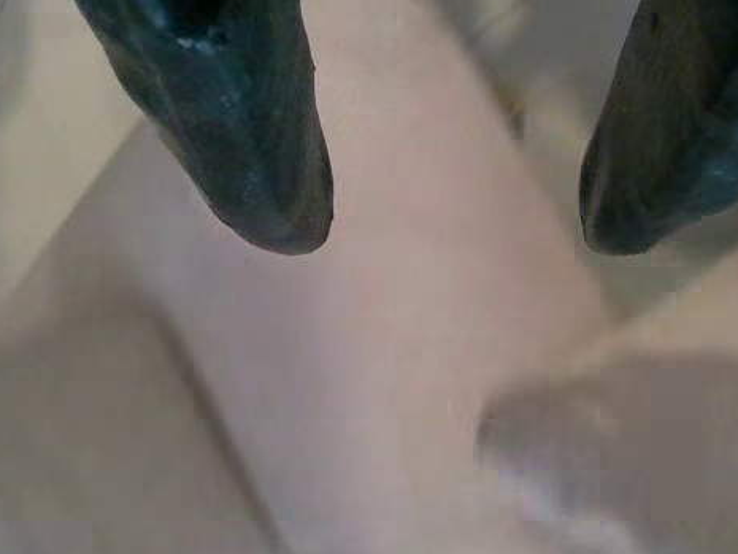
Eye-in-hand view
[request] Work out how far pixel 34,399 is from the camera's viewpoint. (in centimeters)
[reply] 33.0 cm
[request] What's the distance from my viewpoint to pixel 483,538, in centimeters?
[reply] 28.9 cm
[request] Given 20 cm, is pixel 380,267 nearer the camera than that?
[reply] no
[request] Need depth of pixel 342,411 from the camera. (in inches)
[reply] 12.9 in
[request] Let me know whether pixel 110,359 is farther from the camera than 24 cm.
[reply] yes
